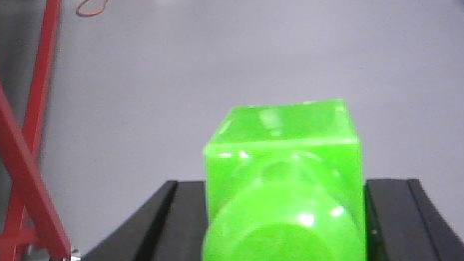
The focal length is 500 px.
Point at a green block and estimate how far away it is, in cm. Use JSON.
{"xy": [285, 241], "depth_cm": 8.2}
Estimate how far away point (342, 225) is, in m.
0.086
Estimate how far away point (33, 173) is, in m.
1.009
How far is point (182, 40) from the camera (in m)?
1.990
